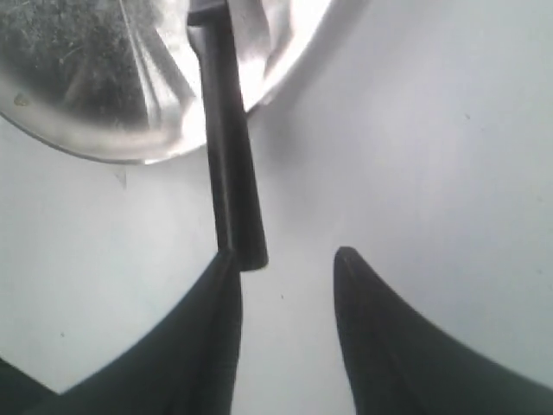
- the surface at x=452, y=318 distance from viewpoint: 199 mm.
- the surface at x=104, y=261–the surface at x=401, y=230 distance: 185 mm.
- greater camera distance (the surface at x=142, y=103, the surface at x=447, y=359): The surface at x=142, y=103.
